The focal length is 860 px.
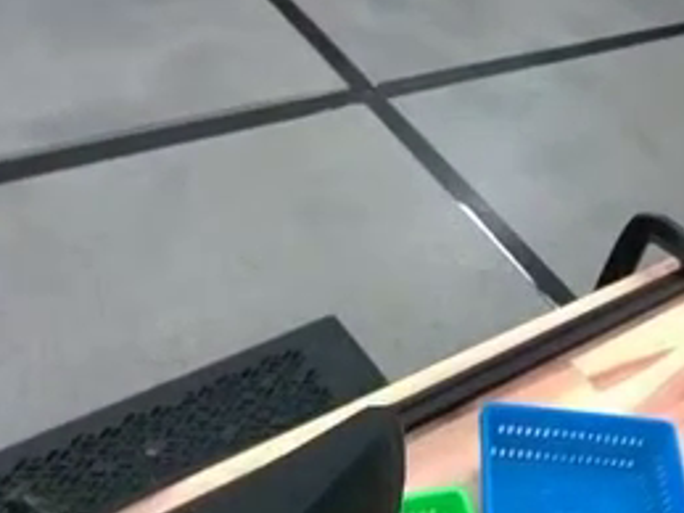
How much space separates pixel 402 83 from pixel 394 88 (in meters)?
0.044

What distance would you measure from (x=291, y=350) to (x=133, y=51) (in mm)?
1708

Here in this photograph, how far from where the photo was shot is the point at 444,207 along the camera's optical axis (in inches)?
88.31

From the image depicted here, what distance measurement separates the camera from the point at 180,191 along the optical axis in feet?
7.045

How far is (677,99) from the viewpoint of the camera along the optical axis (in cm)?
285.8

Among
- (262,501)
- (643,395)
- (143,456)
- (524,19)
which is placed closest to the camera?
(262,501)

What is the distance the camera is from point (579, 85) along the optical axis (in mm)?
2800

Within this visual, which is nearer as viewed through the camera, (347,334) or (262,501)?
(262,501)

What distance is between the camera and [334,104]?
2498 mm

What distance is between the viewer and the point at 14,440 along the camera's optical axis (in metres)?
1.627

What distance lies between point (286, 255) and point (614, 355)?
1336 mm

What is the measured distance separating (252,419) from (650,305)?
44.2cm

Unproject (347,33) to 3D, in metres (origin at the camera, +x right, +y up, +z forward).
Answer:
(0.033, 0.702, 2.797)

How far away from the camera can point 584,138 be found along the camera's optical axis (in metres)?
2.583

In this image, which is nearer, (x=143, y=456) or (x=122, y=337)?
(x=143, y=456)

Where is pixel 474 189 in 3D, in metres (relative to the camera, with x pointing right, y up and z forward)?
(0.363, 0.183, 2.319)

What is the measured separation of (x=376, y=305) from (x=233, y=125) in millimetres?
697

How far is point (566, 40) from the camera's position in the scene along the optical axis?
118.59 inches

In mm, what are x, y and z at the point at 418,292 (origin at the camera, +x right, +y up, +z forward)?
(184, -83, 2000)

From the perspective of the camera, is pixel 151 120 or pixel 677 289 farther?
pixel 151 120

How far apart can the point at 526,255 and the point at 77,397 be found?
3.510 feet

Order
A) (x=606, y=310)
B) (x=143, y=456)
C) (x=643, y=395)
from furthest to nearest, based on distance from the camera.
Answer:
(x=143, y=456)
(x=606, y=310)
(x=643, y=395)

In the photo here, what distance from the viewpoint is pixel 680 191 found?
96.84 inches
